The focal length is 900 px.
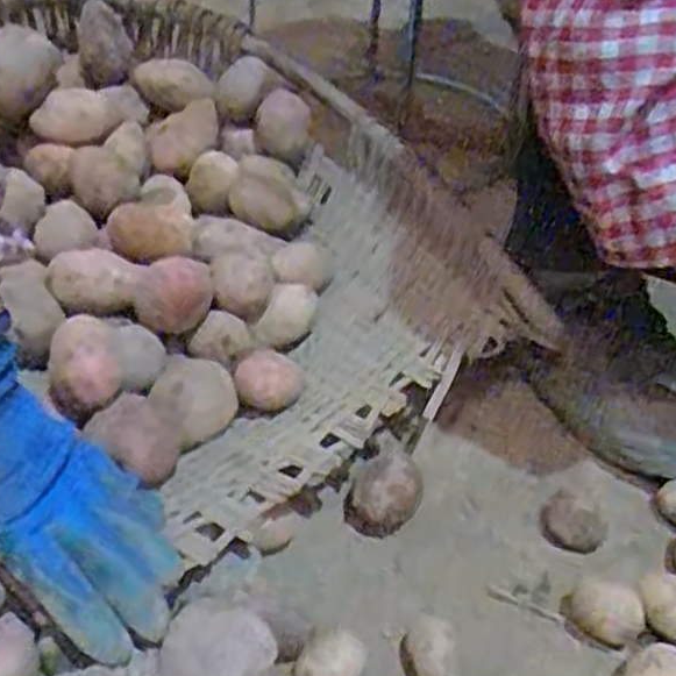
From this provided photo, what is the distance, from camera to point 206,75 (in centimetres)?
85.5

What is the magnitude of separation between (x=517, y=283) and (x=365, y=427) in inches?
5.60

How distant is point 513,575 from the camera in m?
0.54

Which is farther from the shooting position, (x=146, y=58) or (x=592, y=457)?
(x=146, y=58)

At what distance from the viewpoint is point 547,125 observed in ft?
1.53

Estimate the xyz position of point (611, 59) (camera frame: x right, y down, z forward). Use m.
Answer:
(0.132, -0.134, 0.429)

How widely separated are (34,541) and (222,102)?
1.662 ft

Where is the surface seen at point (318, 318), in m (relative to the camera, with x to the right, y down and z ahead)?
(-0.015, -0.015, 0.691)

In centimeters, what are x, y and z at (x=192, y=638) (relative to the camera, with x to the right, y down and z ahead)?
(-7.2, 14.8, 44.7)

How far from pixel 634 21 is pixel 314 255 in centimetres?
33.7

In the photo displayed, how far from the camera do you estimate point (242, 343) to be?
2.030 feet

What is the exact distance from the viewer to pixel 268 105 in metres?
0.79

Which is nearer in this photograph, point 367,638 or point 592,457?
point 367,638

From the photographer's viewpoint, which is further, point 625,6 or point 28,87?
point 28,87

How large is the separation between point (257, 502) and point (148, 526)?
0.07 metres

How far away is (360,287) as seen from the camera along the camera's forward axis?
679mm

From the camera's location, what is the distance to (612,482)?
59.3 cm

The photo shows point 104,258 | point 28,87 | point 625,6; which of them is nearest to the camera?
point 625,6

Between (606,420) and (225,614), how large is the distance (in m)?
0.31

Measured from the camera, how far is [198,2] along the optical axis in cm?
130.5

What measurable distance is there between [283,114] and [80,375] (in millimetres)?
344

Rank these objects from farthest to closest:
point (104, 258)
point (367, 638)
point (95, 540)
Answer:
point (104, 258) → point (367, 638) → point (95, 540)

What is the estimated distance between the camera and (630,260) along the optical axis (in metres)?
0.48
